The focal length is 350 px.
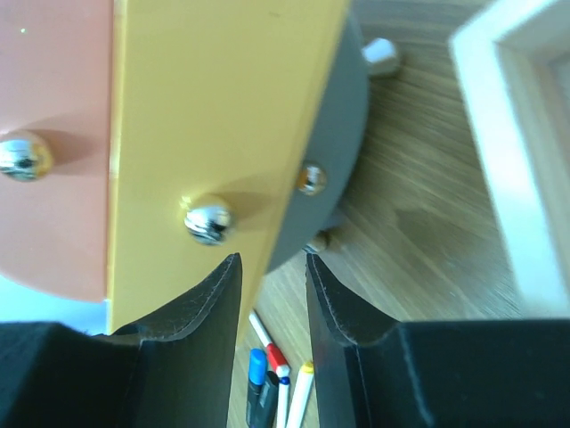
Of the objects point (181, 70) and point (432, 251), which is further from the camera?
point (432, 251)

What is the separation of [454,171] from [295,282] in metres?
0.20

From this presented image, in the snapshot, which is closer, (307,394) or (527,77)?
(527,77)

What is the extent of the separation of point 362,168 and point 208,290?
19.6cm

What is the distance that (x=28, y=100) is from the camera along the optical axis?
0.15m

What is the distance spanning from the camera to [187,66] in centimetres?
12.8

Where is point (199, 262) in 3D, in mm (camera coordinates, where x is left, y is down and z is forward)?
(43, 23, 174)

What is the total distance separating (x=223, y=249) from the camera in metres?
0.17

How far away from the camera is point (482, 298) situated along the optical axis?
18.7 cm

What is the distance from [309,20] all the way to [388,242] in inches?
6.34

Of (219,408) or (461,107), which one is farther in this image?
(461,107)

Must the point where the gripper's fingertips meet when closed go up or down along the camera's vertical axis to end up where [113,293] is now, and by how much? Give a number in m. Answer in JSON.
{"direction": "down", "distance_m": 0.019}

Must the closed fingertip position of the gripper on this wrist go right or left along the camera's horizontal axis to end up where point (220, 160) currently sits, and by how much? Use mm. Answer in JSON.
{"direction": "left", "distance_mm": 22}

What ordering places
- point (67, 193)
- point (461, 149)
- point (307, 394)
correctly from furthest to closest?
1. point (307, 394)
2. point (461, 149)
3. point (67, 193)

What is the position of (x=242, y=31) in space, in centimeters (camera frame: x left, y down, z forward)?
(1.6, -6.7, 12.6)

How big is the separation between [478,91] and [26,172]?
0.19 m

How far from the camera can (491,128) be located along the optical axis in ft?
0.43

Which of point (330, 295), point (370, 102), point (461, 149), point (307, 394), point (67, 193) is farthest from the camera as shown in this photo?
point (307, 394)

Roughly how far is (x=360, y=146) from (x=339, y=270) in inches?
4.06

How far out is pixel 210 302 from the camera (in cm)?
9.3

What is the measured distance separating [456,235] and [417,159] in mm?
56

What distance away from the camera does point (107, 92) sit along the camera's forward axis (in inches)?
6.08

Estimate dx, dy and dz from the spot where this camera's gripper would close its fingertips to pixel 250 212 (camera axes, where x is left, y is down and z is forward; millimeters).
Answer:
(11, -21, 17)

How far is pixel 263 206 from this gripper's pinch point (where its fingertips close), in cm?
3.1

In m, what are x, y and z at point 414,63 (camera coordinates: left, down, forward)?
(-0.083, -0.099, 0.227)

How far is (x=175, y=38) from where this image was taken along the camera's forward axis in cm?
12.2

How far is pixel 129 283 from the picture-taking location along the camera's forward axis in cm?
17.1
